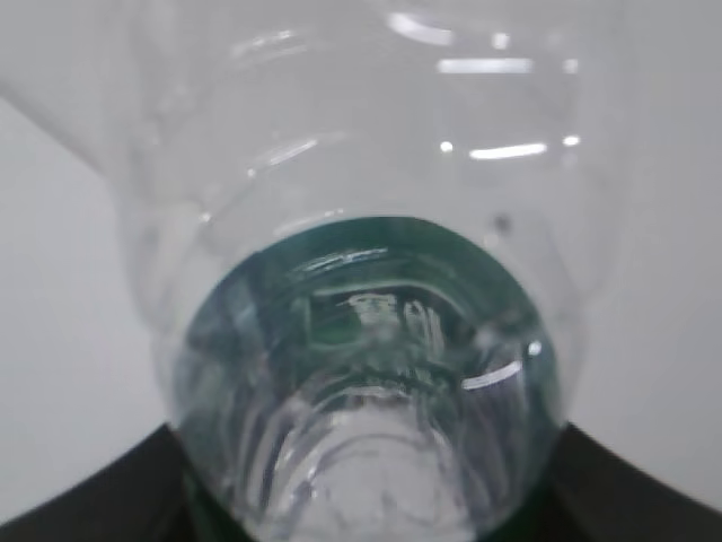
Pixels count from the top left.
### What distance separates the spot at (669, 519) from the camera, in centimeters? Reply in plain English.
In this image, the depth of the spot at (669, 519) is roughly 6.1 cm.

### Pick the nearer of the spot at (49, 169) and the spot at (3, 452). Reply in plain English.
Of the spot at (49, 169) and the spot at (3, 452), the one in front from the camera's view is the spot at (3, 452).

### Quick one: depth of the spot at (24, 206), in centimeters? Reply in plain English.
The range from the camera to the spot at (24, 206) is 41.3 cm.

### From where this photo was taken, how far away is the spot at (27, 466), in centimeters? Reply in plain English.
In this image, the depth of the spot at (27, 466) is roughly 27.3 cm.

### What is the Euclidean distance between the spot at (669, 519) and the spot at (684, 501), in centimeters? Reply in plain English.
The spot at (669, 519) and the spot at (684, 501) sit about 0.5 cm from each other.

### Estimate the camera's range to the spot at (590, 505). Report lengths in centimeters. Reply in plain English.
The spot at (590, 505) is at a depth of 6.4 cm.

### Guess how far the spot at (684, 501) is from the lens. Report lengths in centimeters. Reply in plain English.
The spot at (684, 501) sits 6.4 cm from the camera.

